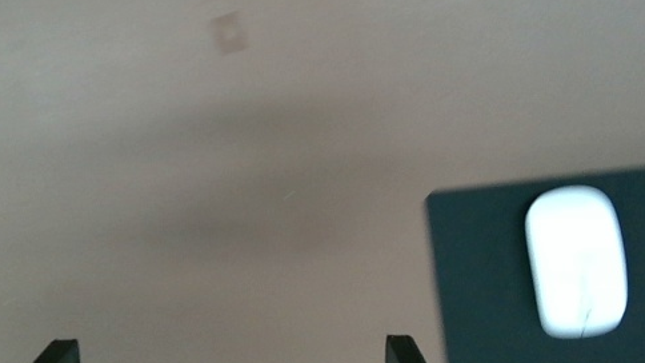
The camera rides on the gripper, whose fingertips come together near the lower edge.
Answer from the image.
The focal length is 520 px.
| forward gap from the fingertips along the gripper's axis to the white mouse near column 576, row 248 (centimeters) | 19.2 |
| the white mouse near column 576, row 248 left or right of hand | right |
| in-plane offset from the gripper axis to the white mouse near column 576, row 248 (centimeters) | 22.5 to the right, 2.3 down |
